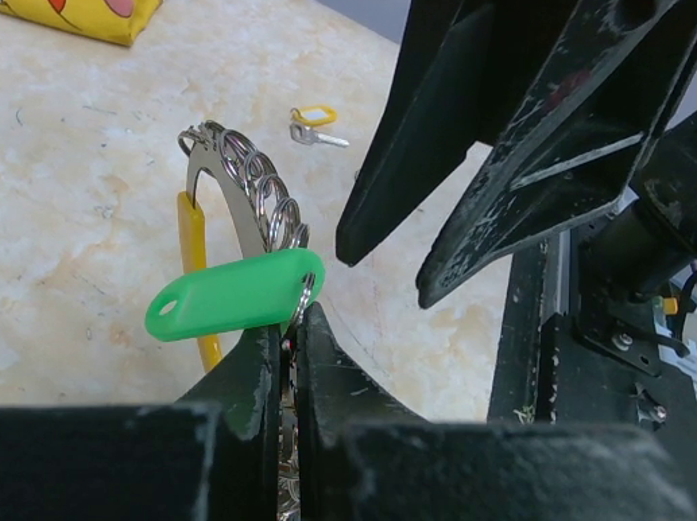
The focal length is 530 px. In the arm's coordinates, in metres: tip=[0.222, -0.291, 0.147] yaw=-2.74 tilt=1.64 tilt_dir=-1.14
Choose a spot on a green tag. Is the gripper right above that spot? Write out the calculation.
Green tag: pixel (252, 292)
Spot straight below the gripper: (211, 484)
Offset right in the image ~ -0.015 m (measured in the arm's xy plane; from this camera angle, the point appears right of the landing spot)
Offset up in the image ~ -0.013 m (measured in the arm's xy plane; from this camera angle, the point appears above the landing spot)
Image right, in the arm's axes = (cos(yaw), sin(yaw)) = (cos(-2.74), sin(-2.74)) = (-0.920, -0.391)
Image up, in the arm's axes = (-sin(yaw), cos(yaw)) = (0.391, -0.920)
Move = offset right * image right + offset up * image up = -0.015 * (-0.920, -0.391) + (-0.013) * (0.391, -0.920) = (0.009, 0.018) m
Target = tip + move = (0.222, -0.291) + (0.009, 0.018) = (0.231, -0.273) m
Distance to move = sqrt(0.009**2 + 0.018**2) = 0.02012 m
Lined up (within 0.02 m)? 0.02012 >= 0.02, so no
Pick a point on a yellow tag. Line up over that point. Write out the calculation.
Yellow tag: pixel (318, 115)
Spot straight below the gripper: (211, 484)
Offset right in the image ~ 0.058 m
Offset up in the image ~ 0.325 m
Image right, in the arm's axes = (cos(yaw), sin(yaw)) = (cos(-2.74), sin(-2.74)) = (-0.920, -0.391)
Image up, in the arm's axes = (-sin(yaw), cos(yaw)) = (0.391, -0.920)
Move = offset right * image right + offset up * image up = 0.058 * (-0.920, -0.391) + 0.325 * (0.391, -0.920) = (0.074, -0.322) m
Target = tip + move = (0.222, -0.291) + (0.074, -0.322) = (0.296, -0.613) m
Distance to move = sqrt(0.074**2 + (-0.322)**2) = 0.330 m
Already lined up (within 0.02 m)? 0.330 >= 0.02, so no
